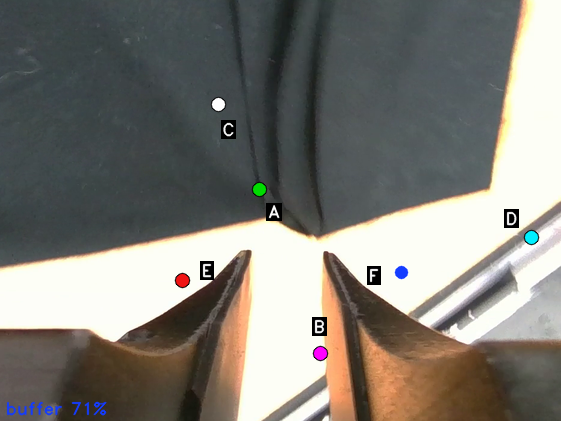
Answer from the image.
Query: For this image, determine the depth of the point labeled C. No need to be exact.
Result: 158 mm
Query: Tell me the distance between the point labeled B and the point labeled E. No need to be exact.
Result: 99 mm
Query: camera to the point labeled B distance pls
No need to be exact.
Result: 233 mm
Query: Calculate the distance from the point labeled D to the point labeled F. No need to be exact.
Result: 111 mm
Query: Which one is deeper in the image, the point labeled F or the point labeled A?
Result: the point labeled F
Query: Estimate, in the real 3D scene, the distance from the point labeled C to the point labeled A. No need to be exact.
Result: 42 mm
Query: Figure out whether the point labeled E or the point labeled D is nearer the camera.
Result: the point labeled E
